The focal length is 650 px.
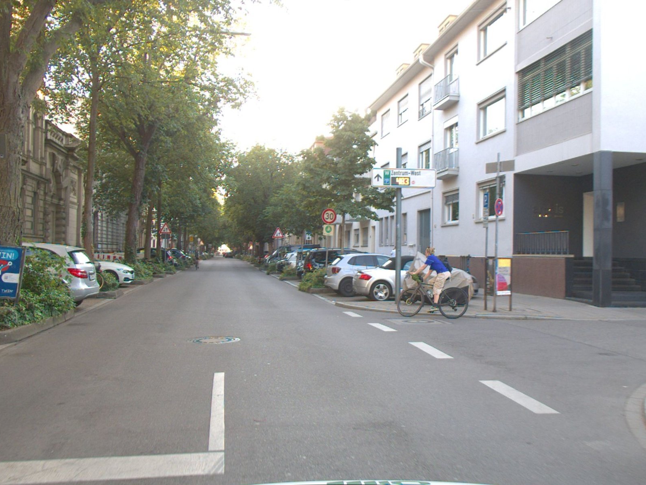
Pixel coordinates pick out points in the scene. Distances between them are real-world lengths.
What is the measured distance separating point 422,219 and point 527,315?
18715 millimetres

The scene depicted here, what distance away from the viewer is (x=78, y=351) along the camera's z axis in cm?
1020

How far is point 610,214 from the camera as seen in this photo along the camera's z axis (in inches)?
837

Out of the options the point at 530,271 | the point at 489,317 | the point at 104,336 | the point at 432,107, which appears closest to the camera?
the point at 104,336

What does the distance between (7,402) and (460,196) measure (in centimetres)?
2332

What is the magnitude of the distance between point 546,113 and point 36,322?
633 inches

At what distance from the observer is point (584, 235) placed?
22679 mm

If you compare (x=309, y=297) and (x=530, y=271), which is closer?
(x=530, y=271)

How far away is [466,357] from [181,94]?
17.4 m

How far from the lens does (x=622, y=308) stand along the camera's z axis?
17.4 m

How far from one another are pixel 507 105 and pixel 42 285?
56.6ft

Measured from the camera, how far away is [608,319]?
50.6ft

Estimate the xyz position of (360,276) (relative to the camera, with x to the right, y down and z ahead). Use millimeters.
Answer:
(1172, 1004, 20451)

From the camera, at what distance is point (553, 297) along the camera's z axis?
19945 millimetres

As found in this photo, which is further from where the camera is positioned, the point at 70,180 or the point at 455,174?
the point at 70,180

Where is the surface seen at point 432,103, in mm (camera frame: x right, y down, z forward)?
(5462, -6583, 32203)

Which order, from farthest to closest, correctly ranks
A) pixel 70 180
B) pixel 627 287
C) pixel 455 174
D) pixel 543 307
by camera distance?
pixel 70 180
pixel 455 174
pixel 627 287
pixel 543 307

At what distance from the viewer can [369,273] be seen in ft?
65.8

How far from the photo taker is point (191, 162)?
36.6 meters

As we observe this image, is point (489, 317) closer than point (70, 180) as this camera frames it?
Yes

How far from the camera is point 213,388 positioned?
23.8 feet

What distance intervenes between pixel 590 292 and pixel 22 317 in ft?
48.6

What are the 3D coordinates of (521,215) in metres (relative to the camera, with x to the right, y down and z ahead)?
(6.98, -0.92, 22.75)
